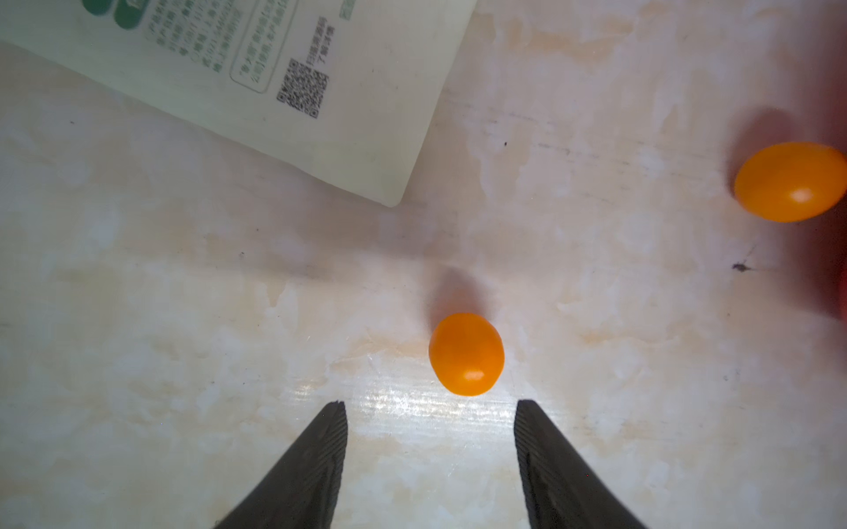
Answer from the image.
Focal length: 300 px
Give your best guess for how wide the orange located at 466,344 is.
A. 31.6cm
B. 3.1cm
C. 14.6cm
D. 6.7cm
B
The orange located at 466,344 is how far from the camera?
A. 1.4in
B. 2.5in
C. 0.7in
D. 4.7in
D
